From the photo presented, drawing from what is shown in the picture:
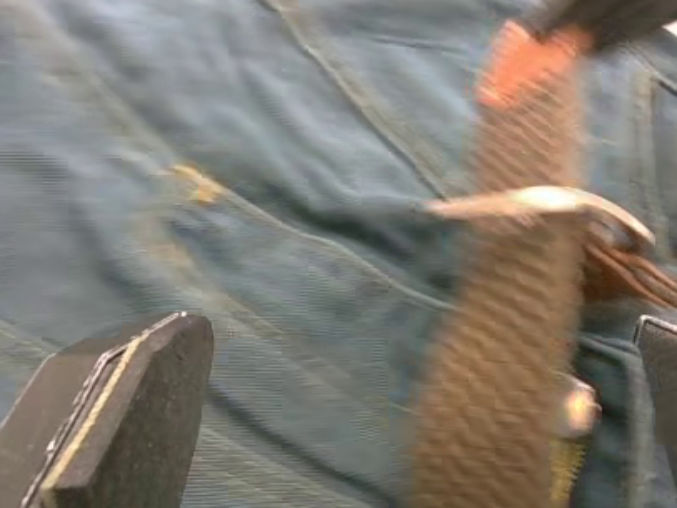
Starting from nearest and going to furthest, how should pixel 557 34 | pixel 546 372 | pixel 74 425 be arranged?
pixel 74 425
pixel 546 372
pixel 557 34

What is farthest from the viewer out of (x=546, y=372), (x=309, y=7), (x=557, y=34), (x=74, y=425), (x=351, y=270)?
(x=309, y=7)

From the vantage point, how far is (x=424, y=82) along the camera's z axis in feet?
0.926

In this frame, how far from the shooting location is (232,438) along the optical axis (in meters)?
0.178

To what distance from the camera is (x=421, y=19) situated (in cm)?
30.7

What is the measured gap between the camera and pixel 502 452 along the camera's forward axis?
142mm

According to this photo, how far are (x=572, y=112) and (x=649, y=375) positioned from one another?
3.29 inches

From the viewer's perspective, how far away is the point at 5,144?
0.735 ft

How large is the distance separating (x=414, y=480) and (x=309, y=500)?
33 millimetres

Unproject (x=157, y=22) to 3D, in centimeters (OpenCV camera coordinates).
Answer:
(-7.2, -9.2, 27.3)

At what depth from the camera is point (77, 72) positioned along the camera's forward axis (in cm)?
24.5

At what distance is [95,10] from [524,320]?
21.2cm

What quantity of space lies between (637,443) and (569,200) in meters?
0.076

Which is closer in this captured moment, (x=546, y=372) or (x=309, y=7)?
(x=546, y=372)

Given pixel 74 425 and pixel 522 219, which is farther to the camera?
pixel 522 219

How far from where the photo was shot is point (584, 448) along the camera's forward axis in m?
0.178

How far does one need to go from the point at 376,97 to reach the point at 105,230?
0.396ft

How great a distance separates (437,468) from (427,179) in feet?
0.414

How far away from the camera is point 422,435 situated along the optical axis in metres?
0.154

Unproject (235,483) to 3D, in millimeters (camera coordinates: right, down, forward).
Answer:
(-28, 61, 171)

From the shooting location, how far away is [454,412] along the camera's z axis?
150 millimetres

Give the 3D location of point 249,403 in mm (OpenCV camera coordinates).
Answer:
(-25, 43, 184)

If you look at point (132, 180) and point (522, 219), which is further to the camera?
point (132, 180)
